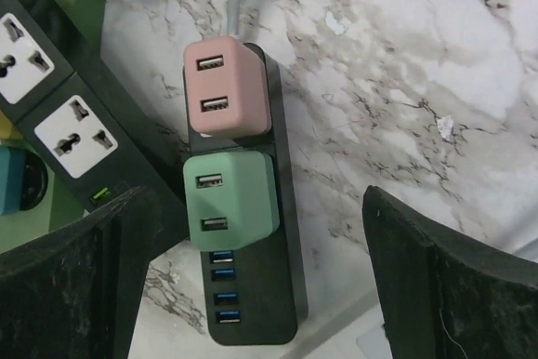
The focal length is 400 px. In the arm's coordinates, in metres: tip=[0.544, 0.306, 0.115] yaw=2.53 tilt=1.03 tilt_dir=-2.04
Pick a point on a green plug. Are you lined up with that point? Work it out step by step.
Green plug: pixel (229, 199)
Spot straight below the gripper: (297, 196)
Error right in the picture: about -0.017 m
Error up in the picture: about -0.001 m
Picture right, in the arm's axes = (cos(yaw), sin(yaw)) = (cos(2.53), sin(2.53)) = (-0.819, 0.574)
Picture up, in the arm's axes = (-sin(yaw), cos(yaw)) = (-0.574, -0.819)
Move = error right * picture right + error up * picture up = -0.017 * (-0.819, 0.574) + (-0.001) * (-0.574, -0.819) = (0.014, -0.009) m
New position = tip + move = (0.544, 0.306) + (0.014, -0.009) = (0.558, 0.297) m
Length of the move = sqrt(0.014^2 + (-0.009)^2) = 0.017 m
Lined up (within 0.02 m)? 0.017 < 0.02, so yes
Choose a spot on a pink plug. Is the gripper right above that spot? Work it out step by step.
Pink plug: pixel (222, 86)
Spot straight below the gripper: (297, 196)
Error right in the picture: about -0.022 m
Error up in the picture: about 0.049 m
Picture right, in the arm's axes = (cos(yaw), sin(yaw)) = (cos(2.53), sin(2.53)) = (-0.819, 0.574)
Picture up, in the arm's axes = (-sin(yaw), cos(yaw)) = (-0.574, -0.819)
Move = error right * picture right + error up * picture up = -0.022 * (-0.819, 0.574) + 0.049 * (-0.574, -0.819) = (-0.010, -0.053) m
New position = tip + move = (0.544, 0.306) + (-0.010, -0.053) = (0.534, 0.253) m
Length of the move = sqrt((-0.010)^2 + (-0.053)^2) = 0.054 m
Lined up (within 0.02 m)? 0.054 >= 0.02, so no
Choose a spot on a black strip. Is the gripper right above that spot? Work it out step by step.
Black strip: pixel (271, 309)
Spot straight below the gripper: (297, 196)
Error right in the picture: about -0.012 m
Error up in the picture: about -0.056 m
Picture right, in the arm's axes = (cos(yaw), sin(yaw)) = (cos(2.53), sin(2.53)) = (-0.819, 0.574)
Picture up, in the arm's axes = (-sin(yaw), cos(yaw)) = (-0.574, -0.819)
Move = error right * picture right + error up * picture up = -0.012 * (-0.819, 0.574) + (-0.056) * (-0.574, -0.819) = (0.042, 0.039) m
New position = tip + move = (0.544, 0.306) + (0.042, 0.039) = (0.586, 0.345) m
Length of the move = sqrt(0.042^2 + 0.039^2) = 0.057 m
Lined up (within 0.02 m)? 0.057 >= 0.02, so no
